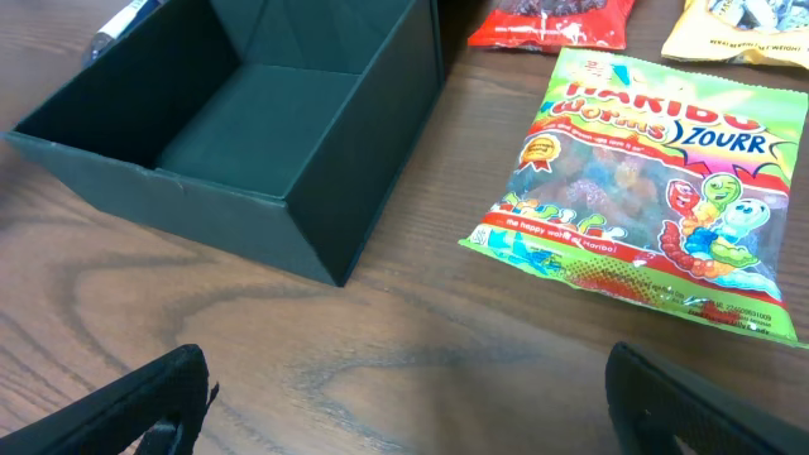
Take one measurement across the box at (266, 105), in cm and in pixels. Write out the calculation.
True size ~ 21.1 cm
Edges: (106, 54), (409, 151)
Apparent size = sqrt((409 - 106)**2 + (151 - 54)**2) = 318 px
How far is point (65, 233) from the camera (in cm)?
29.3
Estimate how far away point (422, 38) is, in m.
0.260
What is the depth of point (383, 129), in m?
0.236
